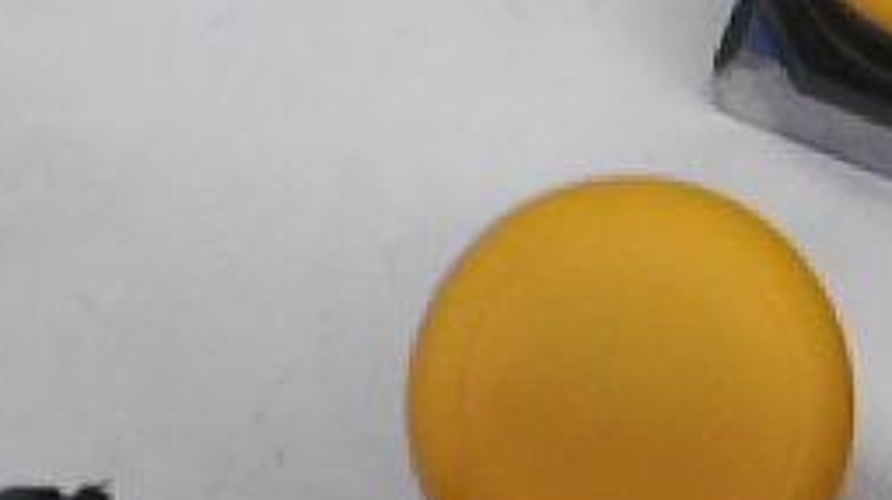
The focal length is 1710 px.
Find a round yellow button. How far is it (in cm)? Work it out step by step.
Pixel: (627, 396)
Opposite edges: (411, 407), (851, 407)
Apparent size = 851 - 411 = 440 px
Physical size ≈ 3.7 cm
Depth = focal length * physical size / apparent size = 1710 * 3.7 / 440 = 14.4 cm
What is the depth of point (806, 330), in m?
0.146
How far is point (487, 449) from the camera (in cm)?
14.3
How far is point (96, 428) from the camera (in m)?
0.216
